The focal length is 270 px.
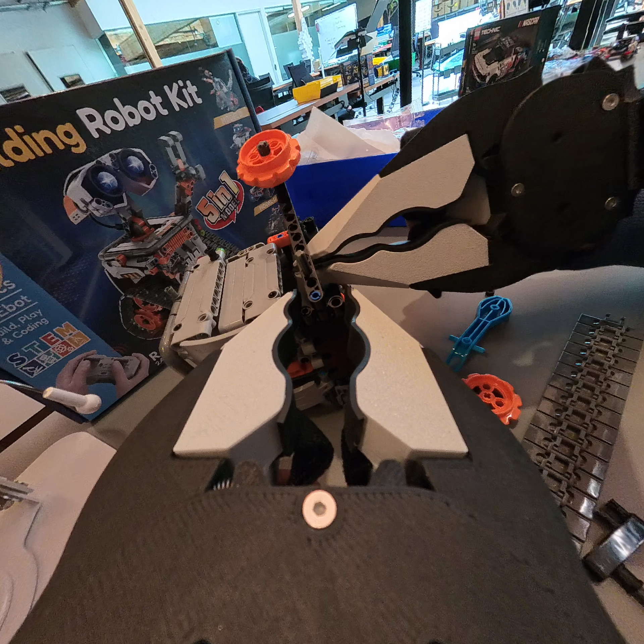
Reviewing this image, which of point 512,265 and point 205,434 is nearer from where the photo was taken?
point 205,434

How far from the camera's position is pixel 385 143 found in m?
0.362

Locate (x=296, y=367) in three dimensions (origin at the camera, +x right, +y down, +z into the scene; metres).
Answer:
(-0.016, 0.028, 0.169)

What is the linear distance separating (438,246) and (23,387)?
0.326 m

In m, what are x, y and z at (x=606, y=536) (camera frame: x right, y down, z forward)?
(0.141, 0.106, 0.134)

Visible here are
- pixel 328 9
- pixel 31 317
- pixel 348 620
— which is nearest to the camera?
pixel 348 620

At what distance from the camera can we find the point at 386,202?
0.434 feet

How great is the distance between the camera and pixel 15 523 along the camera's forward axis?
20.4 cm

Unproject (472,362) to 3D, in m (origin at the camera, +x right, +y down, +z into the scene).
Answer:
(0.123, 0.033, 0.221)

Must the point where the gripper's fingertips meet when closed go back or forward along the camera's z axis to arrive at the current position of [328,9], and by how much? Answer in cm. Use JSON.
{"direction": "forward", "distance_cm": 469.3}

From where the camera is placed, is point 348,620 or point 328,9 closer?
point 348,620

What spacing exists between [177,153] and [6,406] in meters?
0.351

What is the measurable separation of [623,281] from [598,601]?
0.314 meters

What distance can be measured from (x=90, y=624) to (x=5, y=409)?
1.432 ft

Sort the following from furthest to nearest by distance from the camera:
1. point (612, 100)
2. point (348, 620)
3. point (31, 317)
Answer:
1. point (31, 317)
2. point (612, 100)
3. point (348, 620)

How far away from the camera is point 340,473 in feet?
0.607

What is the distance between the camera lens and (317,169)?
1.247 feet

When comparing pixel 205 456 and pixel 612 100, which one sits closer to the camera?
pixel 205 456

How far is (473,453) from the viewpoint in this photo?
0.062 meters

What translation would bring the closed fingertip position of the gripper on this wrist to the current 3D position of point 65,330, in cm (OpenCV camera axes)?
(-21.7, 2.3, 7.7)

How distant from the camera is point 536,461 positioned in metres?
0.162

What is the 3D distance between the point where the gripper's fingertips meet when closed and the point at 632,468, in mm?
200

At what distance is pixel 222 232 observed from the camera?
0.991 ft

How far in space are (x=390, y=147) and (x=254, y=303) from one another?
0.328 m

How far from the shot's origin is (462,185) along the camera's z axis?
0.127m

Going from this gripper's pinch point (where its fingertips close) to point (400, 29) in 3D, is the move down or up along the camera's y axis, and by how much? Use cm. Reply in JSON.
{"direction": "up", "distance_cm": 110.3}

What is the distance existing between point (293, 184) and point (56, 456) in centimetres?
42.0
